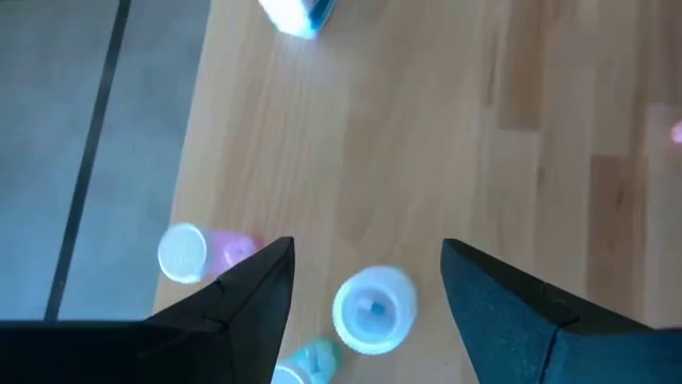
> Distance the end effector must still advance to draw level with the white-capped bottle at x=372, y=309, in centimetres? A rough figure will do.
2
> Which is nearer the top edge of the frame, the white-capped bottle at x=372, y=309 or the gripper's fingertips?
the gripper's fingertips
